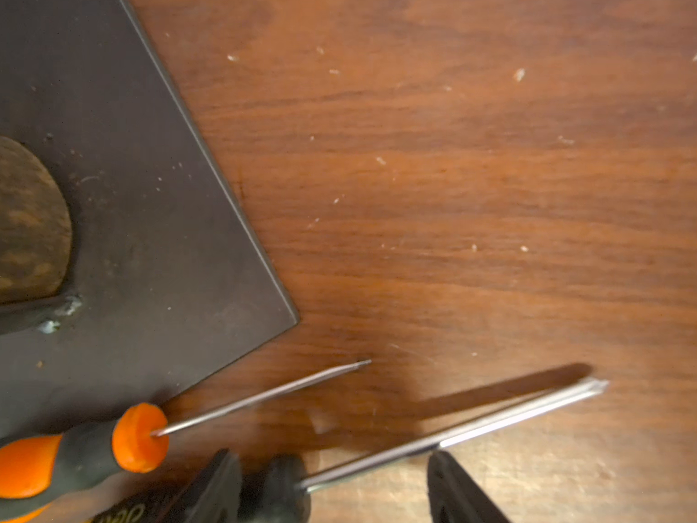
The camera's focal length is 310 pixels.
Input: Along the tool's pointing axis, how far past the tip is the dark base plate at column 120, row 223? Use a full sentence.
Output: Projected onto the approach axis, the distance from the fingertips to the dark base plate at column 120, row 223 comes to 3.5 cm.
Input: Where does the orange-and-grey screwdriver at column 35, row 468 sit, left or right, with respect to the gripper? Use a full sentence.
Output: Relative to the gripper, the orange-and-grey screwdriver at column 35, row 468 is on the left.
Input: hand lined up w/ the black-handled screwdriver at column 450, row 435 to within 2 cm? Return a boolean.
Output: false
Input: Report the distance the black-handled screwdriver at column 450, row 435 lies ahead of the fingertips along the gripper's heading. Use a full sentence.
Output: The along-axis distance from the fingertips to the black-handled screwdriver at column 450, row 435 works out to 0.7 cm.
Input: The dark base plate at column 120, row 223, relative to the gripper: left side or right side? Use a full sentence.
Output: Relative to my fingers, the dark base plate at column 120, row 223 is on my left.
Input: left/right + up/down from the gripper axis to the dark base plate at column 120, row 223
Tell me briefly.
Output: You'd move 6.9 cm to the left and 5.8 cm up.
